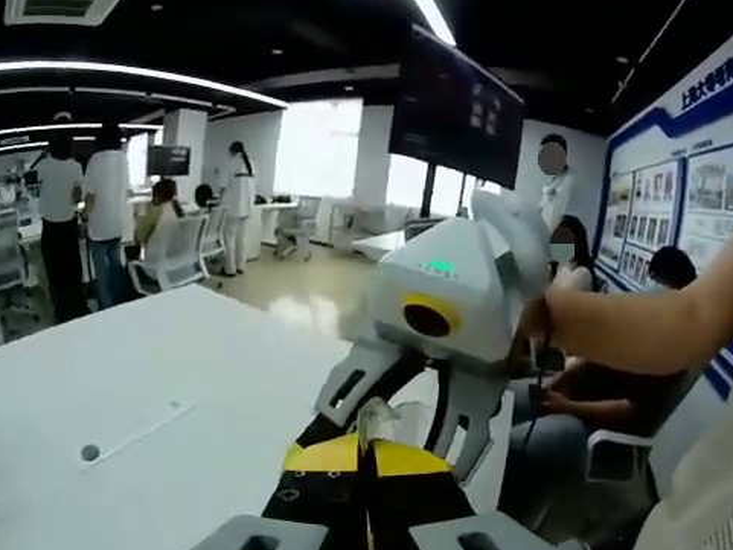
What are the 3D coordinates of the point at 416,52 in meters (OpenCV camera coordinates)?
(0.122, -0.539, 0.641)

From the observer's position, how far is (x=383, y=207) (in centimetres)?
495.2

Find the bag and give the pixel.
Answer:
(372, 418)

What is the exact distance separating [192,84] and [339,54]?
9.370 feet

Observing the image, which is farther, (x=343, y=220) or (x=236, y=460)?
(x=343, y=220)

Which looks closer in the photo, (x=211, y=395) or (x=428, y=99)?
(x=211, y=395)

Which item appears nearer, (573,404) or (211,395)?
(211,395)

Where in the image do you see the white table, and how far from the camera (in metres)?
(99, 393), 0.470 metres

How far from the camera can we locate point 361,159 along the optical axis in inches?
201.38

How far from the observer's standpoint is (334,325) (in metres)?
2.787

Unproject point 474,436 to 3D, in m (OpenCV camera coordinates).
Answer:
(0.060, 0.088, 0.155)

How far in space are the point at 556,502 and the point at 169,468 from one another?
1.290 metres

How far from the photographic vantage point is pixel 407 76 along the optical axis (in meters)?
0.653

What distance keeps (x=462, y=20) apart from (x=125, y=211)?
341.0 centimetres

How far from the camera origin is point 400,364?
0.180 metres

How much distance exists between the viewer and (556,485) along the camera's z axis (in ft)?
2.637

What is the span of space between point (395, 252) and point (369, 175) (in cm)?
523.0

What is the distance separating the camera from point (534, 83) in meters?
2.796

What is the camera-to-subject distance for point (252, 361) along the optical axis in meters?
0.727
